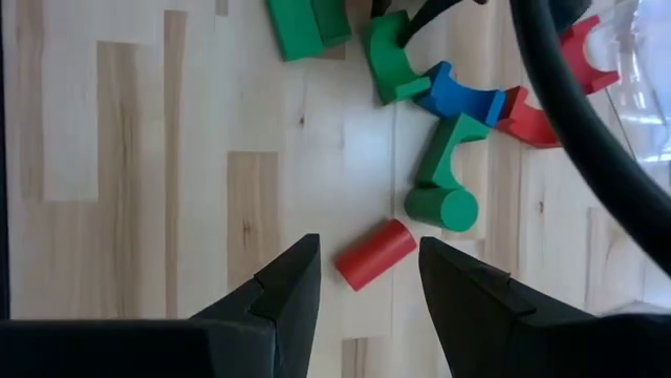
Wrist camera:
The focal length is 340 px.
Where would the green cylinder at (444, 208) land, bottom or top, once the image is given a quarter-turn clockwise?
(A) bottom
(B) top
A
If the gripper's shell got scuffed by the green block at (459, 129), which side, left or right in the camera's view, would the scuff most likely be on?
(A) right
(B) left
A
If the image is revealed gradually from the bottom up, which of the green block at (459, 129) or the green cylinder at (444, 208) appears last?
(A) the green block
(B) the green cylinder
A
